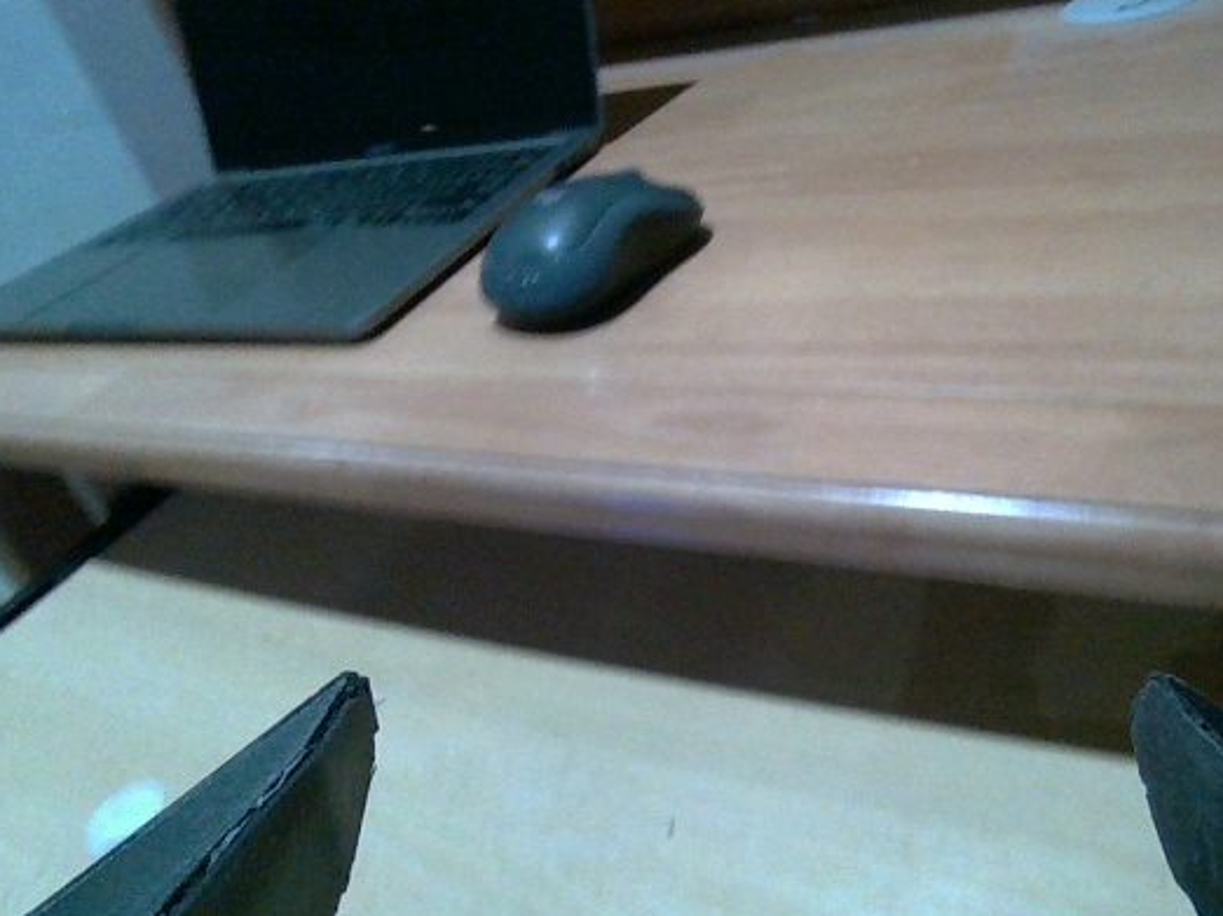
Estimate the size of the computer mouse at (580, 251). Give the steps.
True size ≈ 7.7 cm
Endpoints: (499, 319), (660, 185)
Size in the image = √((660 − 499)² + (319 − 185)²) = 209 px
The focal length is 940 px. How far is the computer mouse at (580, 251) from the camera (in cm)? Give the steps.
Depth = focal length × true size / size in the image = 940 × 7.7 / 209 = 34.6 cm
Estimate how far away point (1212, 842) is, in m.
0.09
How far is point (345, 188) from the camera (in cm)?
51.4
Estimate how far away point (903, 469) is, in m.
0.23
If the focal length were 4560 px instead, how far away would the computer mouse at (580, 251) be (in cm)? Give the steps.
Depth = focal length × true size / size in the image = 4560 × 7.7 / 209 = 168.0 cm
